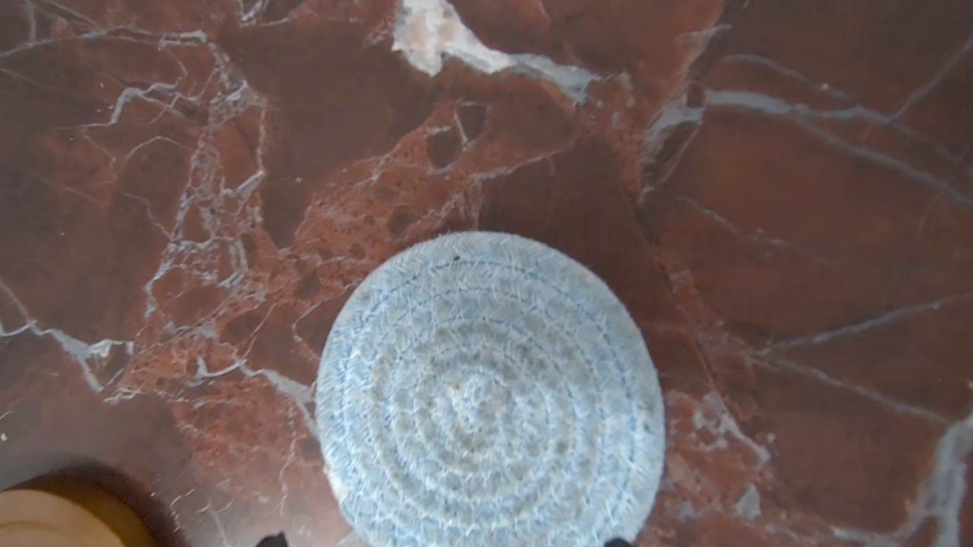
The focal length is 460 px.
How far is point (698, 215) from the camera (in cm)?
13.2
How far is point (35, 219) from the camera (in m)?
0.174
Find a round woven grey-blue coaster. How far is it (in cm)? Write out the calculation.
Pixel: (489, 415)
Endpoints: (351, 293), (626, 540)
Apparent size = sqrt((626 - 351)^2 + (540 - 293)^2) = 370 px
Actual size: about 10.6 cm
Depth = focal length * actual size / apparent size = 460 * 10.6 / 370 = 13.2 cm
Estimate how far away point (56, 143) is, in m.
0.172
